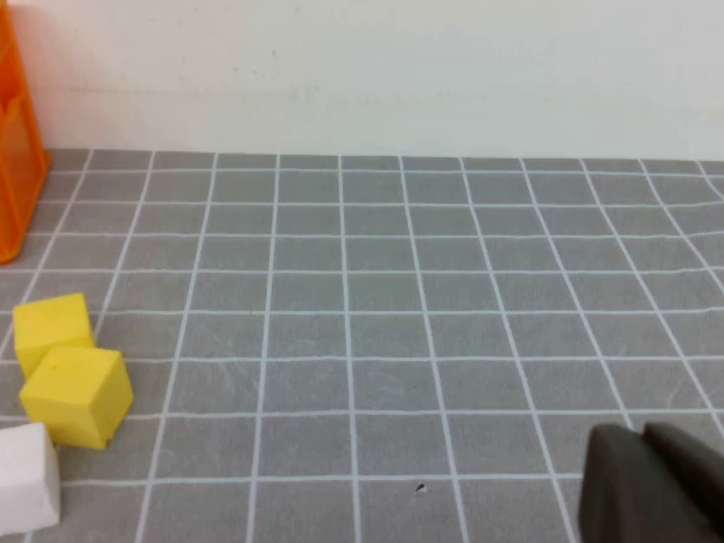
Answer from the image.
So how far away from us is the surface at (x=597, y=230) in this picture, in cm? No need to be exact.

~53 centimetres.

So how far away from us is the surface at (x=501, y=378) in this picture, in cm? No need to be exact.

~41 centimetres.

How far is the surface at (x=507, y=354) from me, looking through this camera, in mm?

~424 millimetres.

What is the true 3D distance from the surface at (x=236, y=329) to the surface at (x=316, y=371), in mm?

~57 millimetres.

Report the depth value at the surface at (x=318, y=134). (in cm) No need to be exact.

~58 centimetres.

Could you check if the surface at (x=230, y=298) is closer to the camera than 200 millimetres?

Nope.

